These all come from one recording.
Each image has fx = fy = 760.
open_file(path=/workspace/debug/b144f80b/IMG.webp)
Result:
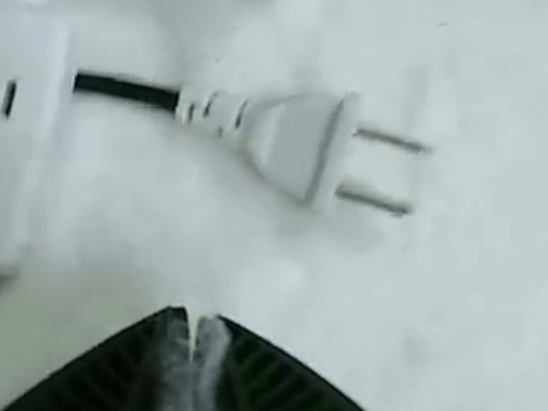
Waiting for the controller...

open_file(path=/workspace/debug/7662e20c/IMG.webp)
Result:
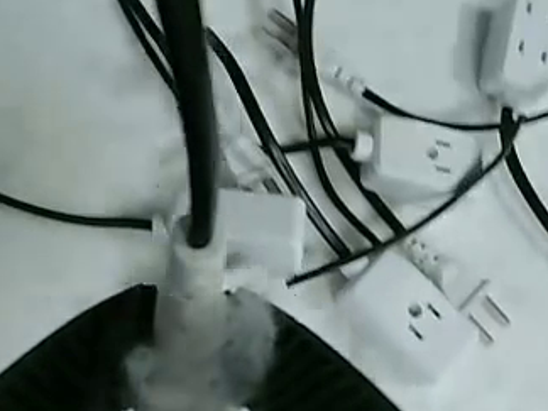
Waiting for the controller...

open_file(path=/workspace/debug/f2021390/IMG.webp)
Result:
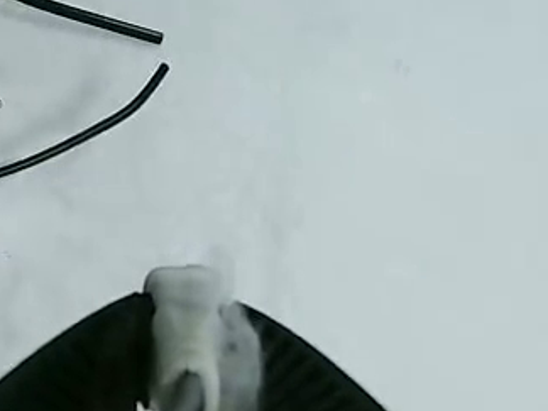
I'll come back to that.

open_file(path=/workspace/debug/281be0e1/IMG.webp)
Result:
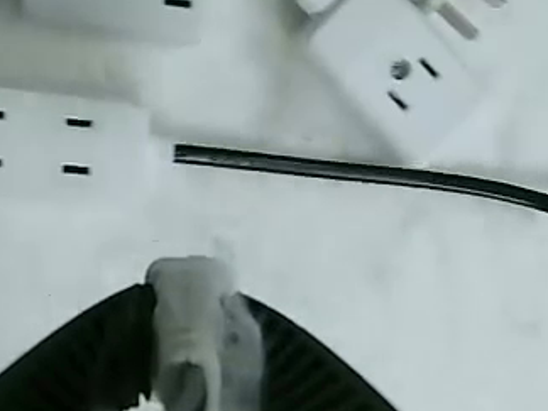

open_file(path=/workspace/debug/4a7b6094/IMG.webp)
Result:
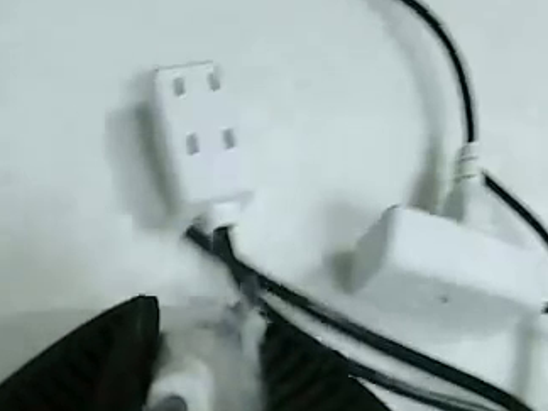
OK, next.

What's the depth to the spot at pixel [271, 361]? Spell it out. one hundred eighteen millimetres
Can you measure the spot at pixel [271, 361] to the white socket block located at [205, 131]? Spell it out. one hundred thirty millimetres
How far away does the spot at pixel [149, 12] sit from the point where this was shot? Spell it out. two hundred seventy-nine millimetres
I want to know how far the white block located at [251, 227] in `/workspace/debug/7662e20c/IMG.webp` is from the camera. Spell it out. two hundred eighty-three millimetres
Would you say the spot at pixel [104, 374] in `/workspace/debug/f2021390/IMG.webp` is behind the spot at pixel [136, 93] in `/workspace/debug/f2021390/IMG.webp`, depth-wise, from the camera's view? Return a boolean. false
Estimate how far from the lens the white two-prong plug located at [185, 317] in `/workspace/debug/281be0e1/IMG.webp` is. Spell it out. one hundred twenty-three millimetres
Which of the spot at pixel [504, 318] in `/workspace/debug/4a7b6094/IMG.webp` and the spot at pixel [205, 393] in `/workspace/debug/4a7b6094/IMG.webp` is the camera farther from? the spot at pixel [504, 318] in `/workspace/debug/4a7b6094/IMG.webp`
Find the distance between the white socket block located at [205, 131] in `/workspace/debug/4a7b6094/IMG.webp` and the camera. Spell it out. two hundred thirty-seven millimetres
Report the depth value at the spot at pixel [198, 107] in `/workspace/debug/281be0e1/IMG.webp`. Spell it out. two hundred fifteen millimetres
